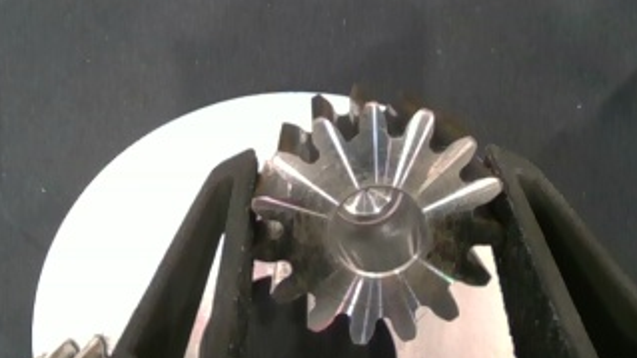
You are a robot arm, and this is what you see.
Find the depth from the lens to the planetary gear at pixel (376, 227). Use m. Approx. 0.10 metres
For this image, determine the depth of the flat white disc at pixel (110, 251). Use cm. Approx. 16 centimetres
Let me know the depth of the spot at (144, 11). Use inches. Approx. 6 inches
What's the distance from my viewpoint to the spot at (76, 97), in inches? Approx. 6 inches
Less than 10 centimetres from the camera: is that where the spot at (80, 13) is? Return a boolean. False
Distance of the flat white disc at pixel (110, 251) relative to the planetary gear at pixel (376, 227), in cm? Approx. 8 centimetres
